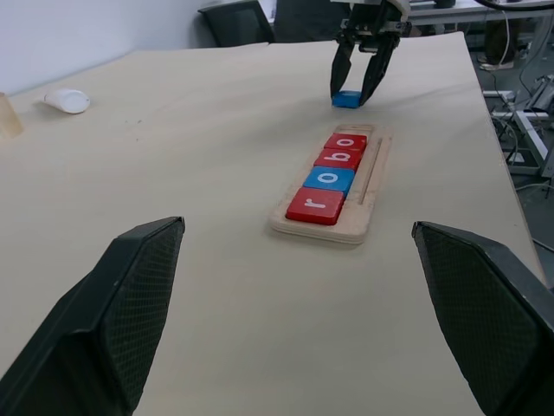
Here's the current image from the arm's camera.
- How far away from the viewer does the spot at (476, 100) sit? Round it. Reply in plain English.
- The camera is 35 cm from the spot at (476, 100).
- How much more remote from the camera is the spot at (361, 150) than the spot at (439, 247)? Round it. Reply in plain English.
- 17 cm.
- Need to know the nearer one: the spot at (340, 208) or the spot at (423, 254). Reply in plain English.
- The spot at (423, 254), it seems.
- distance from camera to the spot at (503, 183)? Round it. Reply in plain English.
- Around 23 cm.
